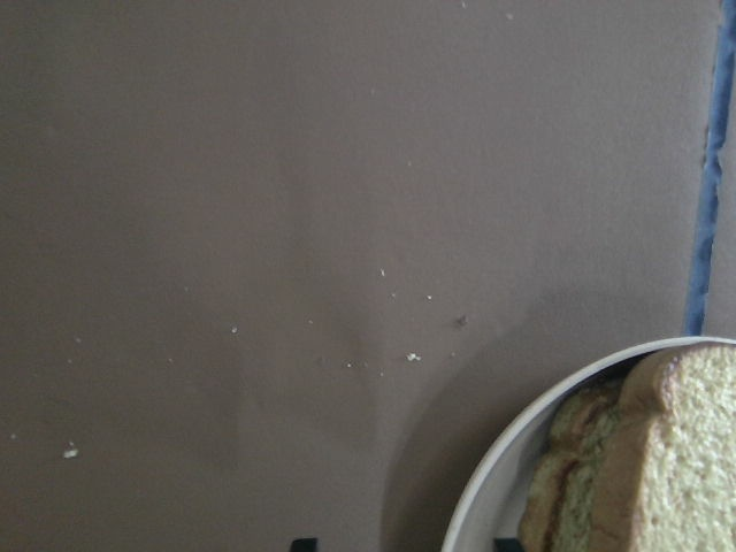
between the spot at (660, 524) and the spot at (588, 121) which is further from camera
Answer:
the spot at (588, 121)
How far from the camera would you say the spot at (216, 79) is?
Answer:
roughly 0.191 m
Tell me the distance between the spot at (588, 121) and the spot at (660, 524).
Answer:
roughly 0.150 m
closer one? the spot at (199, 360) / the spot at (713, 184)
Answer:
the spot at (199, 360)
